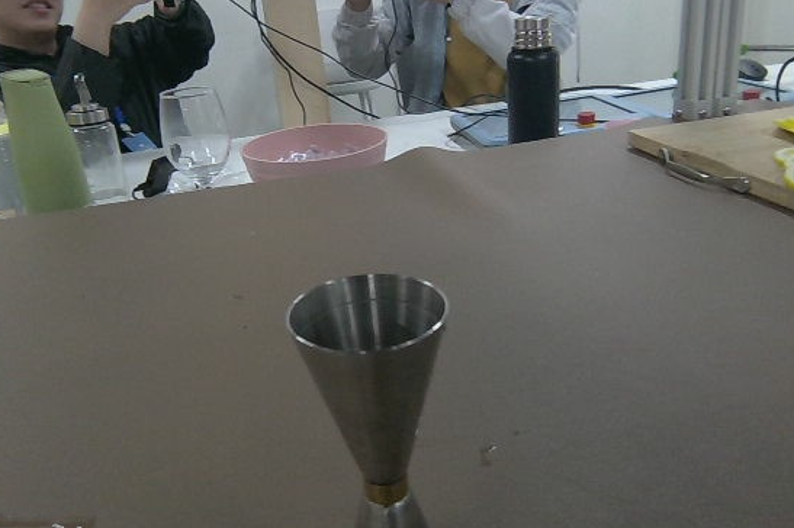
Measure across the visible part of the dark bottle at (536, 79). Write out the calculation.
Real size ≈ 6.9 cm
Edge pixels: (507, 79), (559, 79)
Apparent size = 559 - 507 = 52 px
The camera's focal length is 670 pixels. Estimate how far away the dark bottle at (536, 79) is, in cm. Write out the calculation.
Distance = focal length * real size / apparent size = 670 * 6.9 / 52 = 88.9 cm
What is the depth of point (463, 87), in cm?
165.4
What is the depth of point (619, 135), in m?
0.770
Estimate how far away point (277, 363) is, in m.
0.389
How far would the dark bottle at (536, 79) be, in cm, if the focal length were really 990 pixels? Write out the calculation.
Distance = focal length * real size / apparent size = 990 * 6.9 / 52 = 131.4 cm
